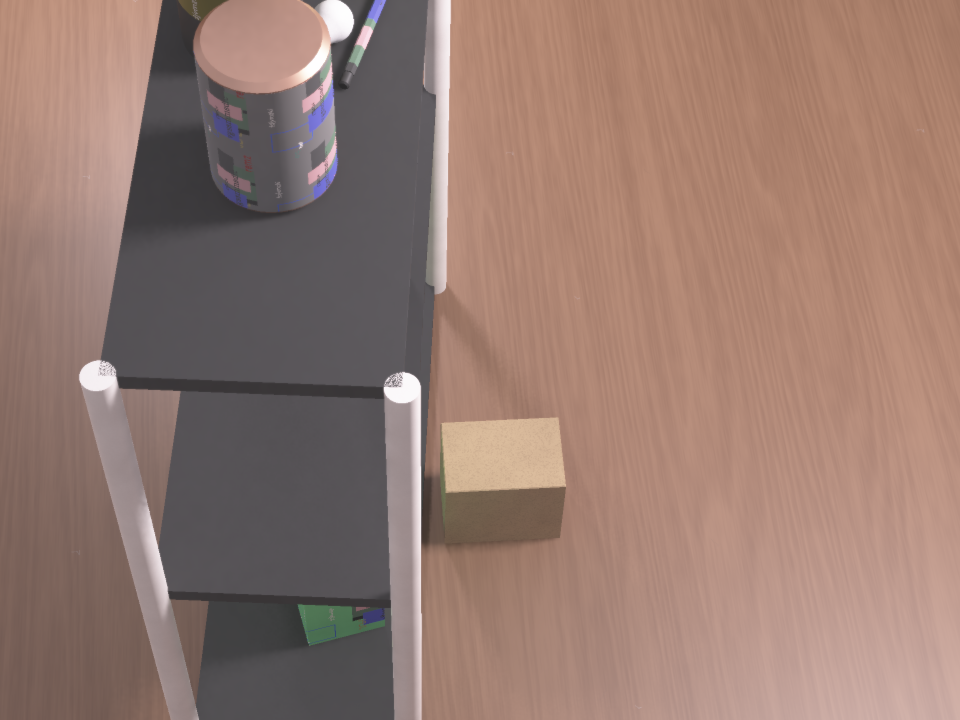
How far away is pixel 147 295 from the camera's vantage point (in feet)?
3.540

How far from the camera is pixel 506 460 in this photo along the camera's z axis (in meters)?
1.530

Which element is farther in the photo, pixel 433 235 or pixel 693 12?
pixel 693 12

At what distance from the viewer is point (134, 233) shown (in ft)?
3.619

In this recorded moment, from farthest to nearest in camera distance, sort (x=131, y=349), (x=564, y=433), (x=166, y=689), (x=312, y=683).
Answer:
(x=564, y=433) > (x=312, y=683) > (x=166, y=689) > (x=131, y=349)

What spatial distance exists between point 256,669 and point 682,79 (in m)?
0.735

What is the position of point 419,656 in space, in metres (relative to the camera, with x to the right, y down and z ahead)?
(-0.041, 0.202, 1.317)

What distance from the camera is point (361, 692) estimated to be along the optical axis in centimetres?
149.4

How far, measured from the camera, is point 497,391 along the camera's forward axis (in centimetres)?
166.7

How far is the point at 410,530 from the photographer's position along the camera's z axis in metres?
1.162

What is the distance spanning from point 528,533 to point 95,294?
0.452m

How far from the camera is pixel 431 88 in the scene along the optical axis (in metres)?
1.500

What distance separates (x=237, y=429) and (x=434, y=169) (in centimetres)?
34.9

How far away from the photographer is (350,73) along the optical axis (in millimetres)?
1167

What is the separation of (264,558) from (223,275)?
25.7cm

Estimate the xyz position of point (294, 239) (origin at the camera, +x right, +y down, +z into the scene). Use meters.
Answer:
(-0.106, -0.069, 1.103)

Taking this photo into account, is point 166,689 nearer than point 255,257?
No

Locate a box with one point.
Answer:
(501, 480)
